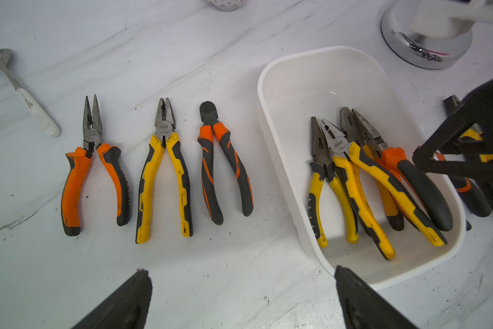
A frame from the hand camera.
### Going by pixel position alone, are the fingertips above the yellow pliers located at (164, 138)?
no

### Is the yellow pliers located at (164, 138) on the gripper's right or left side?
left

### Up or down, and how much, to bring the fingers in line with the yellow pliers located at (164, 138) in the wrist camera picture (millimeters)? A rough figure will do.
up 11

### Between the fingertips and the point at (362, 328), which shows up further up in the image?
the fingertips

